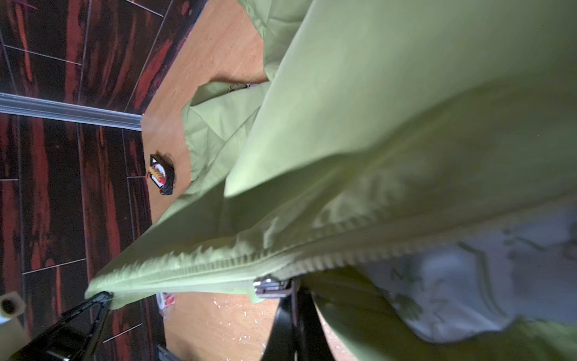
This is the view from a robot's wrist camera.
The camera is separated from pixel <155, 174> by 55 centimeters.
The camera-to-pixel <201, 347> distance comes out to 47 centimeters.
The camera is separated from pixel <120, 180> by 70 centimeters.
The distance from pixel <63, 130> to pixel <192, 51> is 54 centimeters.
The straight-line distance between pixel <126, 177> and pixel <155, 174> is 26 centimeters.
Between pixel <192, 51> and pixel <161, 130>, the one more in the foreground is pixel <192, 51>.
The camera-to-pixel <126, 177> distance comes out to 71 centimeters.
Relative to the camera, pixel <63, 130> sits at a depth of 62 centimeters.
